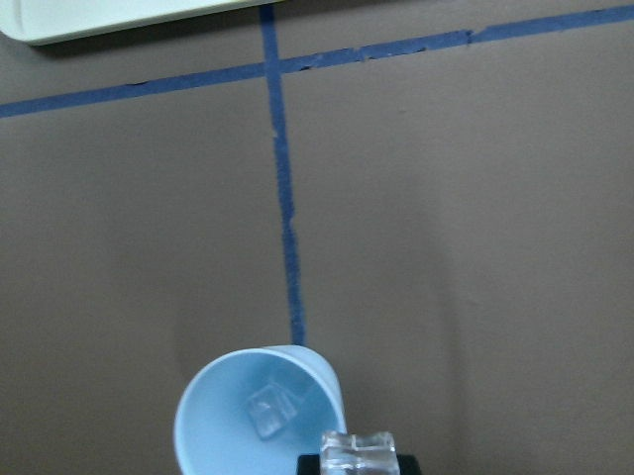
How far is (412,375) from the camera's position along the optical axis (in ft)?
0.903

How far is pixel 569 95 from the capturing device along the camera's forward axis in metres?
0.277

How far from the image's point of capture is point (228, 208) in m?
0.299

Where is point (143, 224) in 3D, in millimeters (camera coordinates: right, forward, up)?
(-117, 306, 8)

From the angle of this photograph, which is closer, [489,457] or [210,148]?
[489,457]

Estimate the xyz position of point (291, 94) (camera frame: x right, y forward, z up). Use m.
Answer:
(-0.017, 0.300, 0.093)

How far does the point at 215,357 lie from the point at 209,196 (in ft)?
0.343

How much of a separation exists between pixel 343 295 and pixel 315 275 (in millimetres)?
21

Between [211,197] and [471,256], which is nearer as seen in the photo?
[471,256]

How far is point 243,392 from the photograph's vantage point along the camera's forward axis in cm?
26.9

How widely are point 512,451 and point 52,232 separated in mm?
326

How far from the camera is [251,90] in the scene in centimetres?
30.4

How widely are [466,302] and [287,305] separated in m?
0.109

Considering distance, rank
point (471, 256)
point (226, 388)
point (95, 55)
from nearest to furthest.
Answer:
point (226, 388) → point (471, 256) → point (95, 55)

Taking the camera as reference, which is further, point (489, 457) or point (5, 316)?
point (5, 316)

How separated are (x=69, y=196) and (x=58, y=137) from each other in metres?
0.044

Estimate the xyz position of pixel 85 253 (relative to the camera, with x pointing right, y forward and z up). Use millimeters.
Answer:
(-157, 310, -12)

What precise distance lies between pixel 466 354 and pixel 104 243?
0.800ft

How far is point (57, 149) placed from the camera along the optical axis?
319 mm

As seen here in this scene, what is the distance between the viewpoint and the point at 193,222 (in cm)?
30.2

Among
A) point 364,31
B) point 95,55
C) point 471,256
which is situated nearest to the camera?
point 471,256

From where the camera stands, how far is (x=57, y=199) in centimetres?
31.6

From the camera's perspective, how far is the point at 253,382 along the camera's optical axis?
274 millimetres
